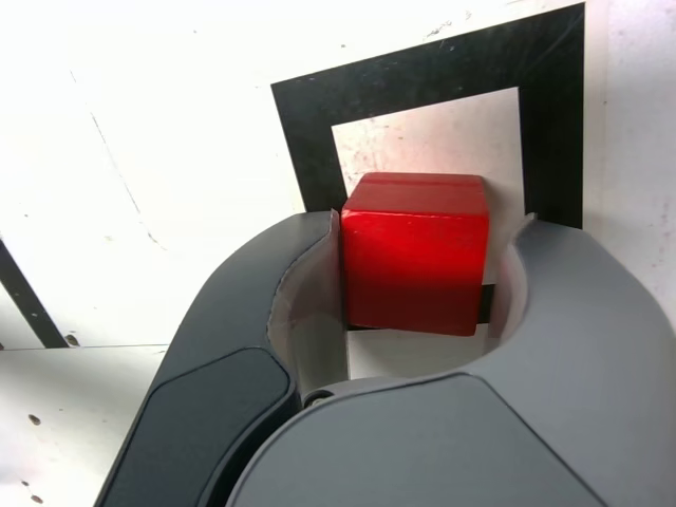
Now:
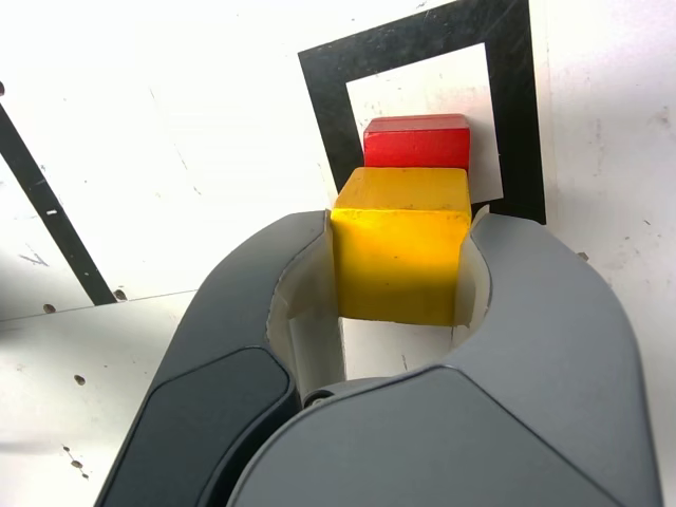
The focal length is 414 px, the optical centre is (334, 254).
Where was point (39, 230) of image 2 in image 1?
out of view
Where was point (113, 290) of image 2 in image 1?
[64, 335]
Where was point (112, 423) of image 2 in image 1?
[71, 464]
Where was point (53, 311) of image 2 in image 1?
[2, 348]
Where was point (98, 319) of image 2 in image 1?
[50, 362]
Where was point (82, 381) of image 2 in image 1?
[37, 422]
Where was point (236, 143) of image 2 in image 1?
[196, 187]
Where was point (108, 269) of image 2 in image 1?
[58, 313]
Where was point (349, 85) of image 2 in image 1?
[335, 129]
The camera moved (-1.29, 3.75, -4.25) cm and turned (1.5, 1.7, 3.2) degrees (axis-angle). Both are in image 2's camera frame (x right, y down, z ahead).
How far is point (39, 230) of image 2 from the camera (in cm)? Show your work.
Same point in image 1: out of view, so can't triangulate
Depth by eye ≈ 26.1 cm
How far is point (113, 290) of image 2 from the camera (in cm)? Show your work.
Same point in image 1: (64, 335)
Lens distortion: small
Without the rotation = (64, 335) rotated by (-1.5, -1.7, -3.2) degrees = (50, 364)
Parallax in y = 364 - 290 = 74 px
Pixels from centre = 364 - 254 = 110 px
Depth = (focal length * move down - pixels from centre * move ahead) / parallax = (414 * 3.75 - 110 * (-4.25)) / 74 = (1552.5 - (-467.5)) / 74 = 2020 / 74 = 27.3 cm
